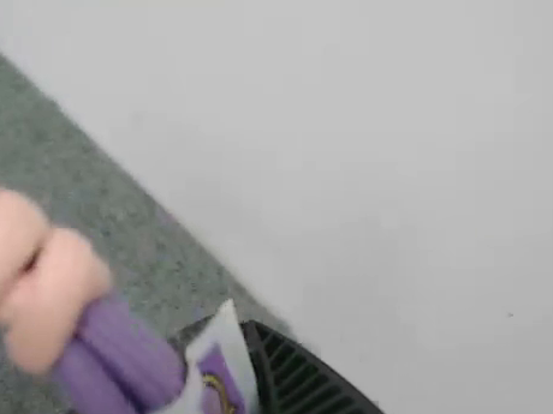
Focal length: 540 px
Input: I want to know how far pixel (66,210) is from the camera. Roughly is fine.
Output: 0.32 meters.
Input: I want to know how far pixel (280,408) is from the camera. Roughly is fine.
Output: 0.10 meters.
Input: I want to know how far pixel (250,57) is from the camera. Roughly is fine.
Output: 0.30 meters.
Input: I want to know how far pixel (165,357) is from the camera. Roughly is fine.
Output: 0.08 meters.
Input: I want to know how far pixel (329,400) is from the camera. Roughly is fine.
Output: 0.10 meters.
